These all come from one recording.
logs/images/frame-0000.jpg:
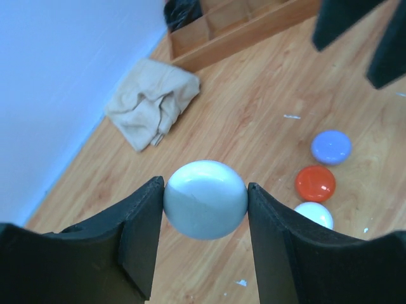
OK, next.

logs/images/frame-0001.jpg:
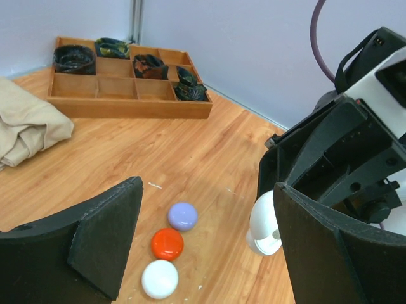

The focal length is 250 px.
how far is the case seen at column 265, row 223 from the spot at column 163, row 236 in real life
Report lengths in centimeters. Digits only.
24.2

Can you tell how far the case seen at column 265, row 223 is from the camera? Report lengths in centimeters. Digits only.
16.7

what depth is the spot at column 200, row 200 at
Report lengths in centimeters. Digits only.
45.8

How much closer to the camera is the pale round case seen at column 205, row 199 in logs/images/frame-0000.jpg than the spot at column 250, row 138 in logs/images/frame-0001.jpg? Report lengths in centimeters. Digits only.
49.4

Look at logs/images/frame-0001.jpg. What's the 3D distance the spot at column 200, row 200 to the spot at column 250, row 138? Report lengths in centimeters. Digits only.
24.3

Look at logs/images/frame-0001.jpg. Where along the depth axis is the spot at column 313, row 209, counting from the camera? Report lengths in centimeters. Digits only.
9.7

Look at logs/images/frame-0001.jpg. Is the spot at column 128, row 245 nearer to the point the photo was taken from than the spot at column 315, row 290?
no

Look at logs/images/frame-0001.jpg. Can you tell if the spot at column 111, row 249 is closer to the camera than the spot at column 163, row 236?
yes

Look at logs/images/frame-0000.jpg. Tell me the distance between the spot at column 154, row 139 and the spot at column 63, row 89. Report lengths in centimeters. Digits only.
24.9

